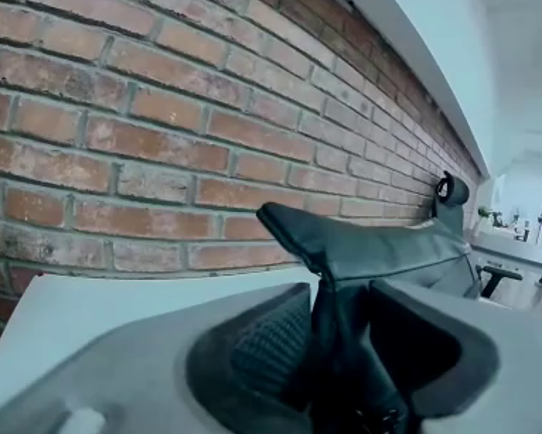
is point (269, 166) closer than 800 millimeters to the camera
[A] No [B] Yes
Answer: [B] Yes
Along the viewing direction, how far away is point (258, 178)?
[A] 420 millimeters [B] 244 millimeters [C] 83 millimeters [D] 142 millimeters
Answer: [A] 420 millimeters
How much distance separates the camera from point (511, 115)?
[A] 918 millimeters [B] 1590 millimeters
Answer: [A] 918 millimeters
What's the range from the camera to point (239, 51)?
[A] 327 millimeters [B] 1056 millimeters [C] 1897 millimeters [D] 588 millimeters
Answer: [A] 327 millimeters
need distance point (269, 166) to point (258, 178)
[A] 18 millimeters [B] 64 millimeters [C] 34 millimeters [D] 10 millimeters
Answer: [C] 34 millimeters
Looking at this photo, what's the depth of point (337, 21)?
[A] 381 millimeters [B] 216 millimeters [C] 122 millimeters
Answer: [A] 381 millimeters
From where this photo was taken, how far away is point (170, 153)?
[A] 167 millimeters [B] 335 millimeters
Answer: [B] 335 millimeters
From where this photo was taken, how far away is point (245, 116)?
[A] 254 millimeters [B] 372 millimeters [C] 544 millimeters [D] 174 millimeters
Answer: [B] 372 millimeters
